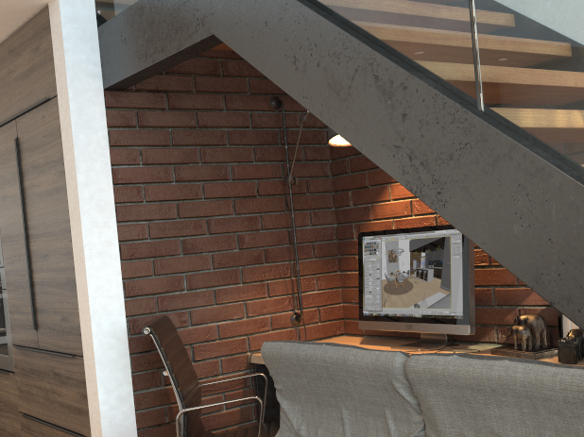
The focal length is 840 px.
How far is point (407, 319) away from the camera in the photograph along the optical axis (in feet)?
12.1

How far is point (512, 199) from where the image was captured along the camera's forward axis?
1.88 m

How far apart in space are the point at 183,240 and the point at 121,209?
1.08 feet

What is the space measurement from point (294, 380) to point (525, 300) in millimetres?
1355

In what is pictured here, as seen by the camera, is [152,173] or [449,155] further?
[152,173]

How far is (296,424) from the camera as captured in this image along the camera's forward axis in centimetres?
244

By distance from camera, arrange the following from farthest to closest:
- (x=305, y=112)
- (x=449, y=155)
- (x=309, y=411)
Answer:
1. (x=305, y=112)
2. (x=309, y=411)
3. (x=449, y=155)

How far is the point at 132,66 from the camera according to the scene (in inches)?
136

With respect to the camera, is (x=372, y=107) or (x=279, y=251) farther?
(x=279, y=251)

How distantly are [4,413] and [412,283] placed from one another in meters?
2.57

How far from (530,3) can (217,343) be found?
8.15ft

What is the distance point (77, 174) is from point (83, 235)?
10.3 inches

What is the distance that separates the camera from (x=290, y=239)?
4.21 m

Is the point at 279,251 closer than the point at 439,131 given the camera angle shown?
No

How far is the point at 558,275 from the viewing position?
5.85ft

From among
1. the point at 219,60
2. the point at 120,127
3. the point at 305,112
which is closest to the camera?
the point at 120,127

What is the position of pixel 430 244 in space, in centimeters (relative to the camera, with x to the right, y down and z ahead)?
(60, 11, 359)

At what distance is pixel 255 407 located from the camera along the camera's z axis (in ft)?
13.2

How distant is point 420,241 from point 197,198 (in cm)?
106

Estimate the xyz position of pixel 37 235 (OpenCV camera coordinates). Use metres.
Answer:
(-1.22, 0.08, 4.08)

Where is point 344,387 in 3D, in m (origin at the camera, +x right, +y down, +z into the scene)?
(0.14, 0.45, 2.22)

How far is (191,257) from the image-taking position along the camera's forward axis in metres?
3.88

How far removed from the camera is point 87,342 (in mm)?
3643
